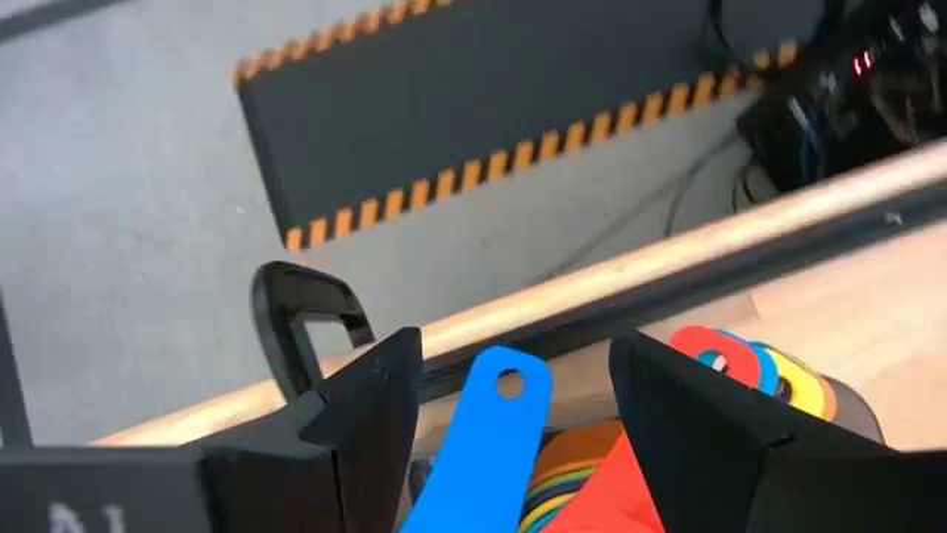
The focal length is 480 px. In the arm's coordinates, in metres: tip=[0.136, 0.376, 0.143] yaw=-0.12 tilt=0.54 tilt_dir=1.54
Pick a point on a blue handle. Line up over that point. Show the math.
Blue handle: pixel (489, 430)
Where the gripper would land: (516, 357)
Gap right in the image ≈ -0.009 m
Gap up in the image ≈ -0.024 m
Image right, in the arm's axes = (cos(yaw), sin(yaw)) = (cos(-0.12), sin(-0.12)) = (0.993, -0.120)
Image up, in the arm's axes = (-sin(yaw), cos(yaw)) = (0.120, 0.993)
Move = gap right * image right + gap up * image up = -0.009 * (0.993, -0.120) + (-0.024) * (0.120, 0.993) = (-0.012, -0.023) m
Goal = tip + move = (0.136, 0.376) + (-0.012, -0.023) = (0.124, 0.353) m
Distance to move = sqrt((-0.012)^2 + (-0.023)^2) = 0.026 m
Already lined up (within 0.02 m)? 0.026 >= 0.02, so no
